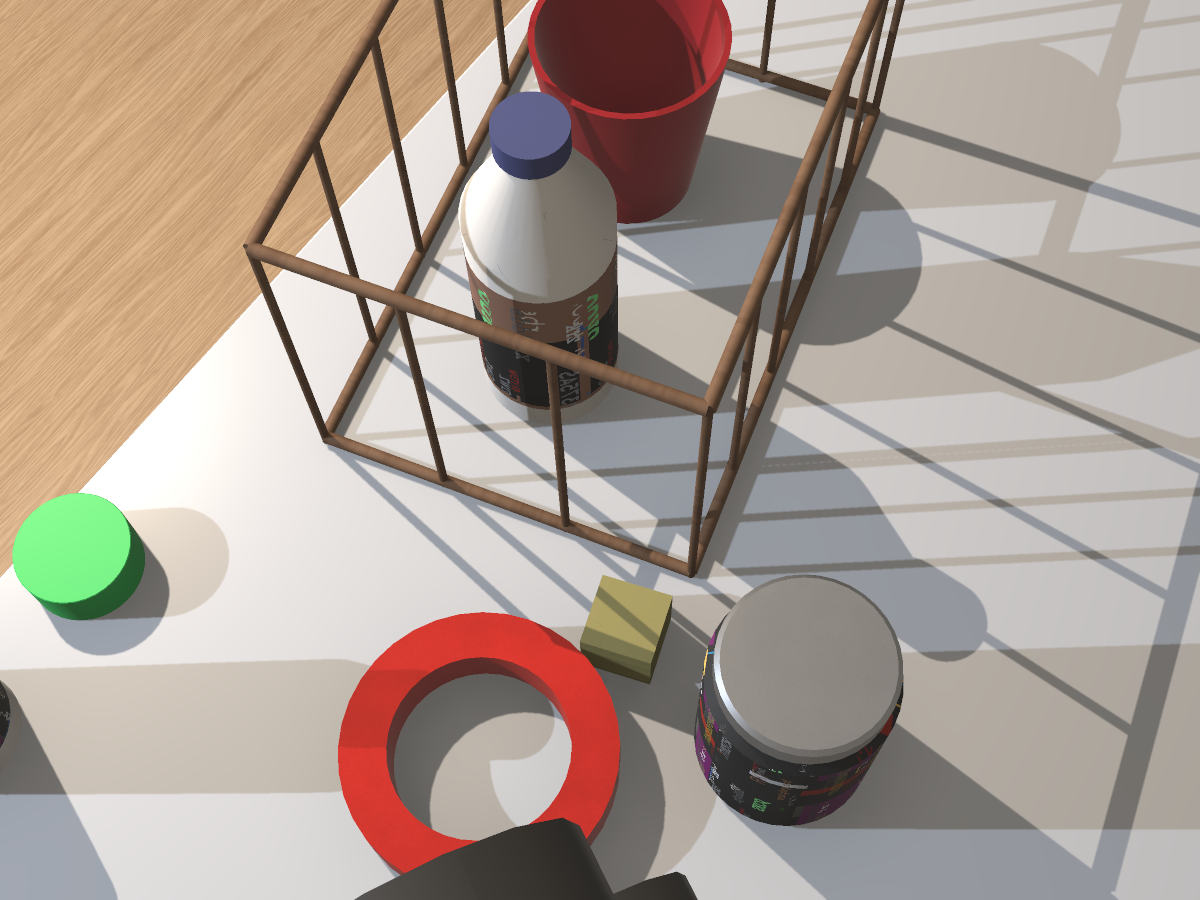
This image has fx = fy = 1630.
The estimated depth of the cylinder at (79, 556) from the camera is 0.702 m.
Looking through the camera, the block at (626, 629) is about 0.677 m away.
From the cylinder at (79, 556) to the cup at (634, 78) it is 0.344 m.
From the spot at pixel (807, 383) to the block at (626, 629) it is 0.158 m.
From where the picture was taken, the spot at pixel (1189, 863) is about 0.665 m away.
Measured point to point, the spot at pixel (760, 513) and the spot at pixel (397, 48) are 1.151 m apart.
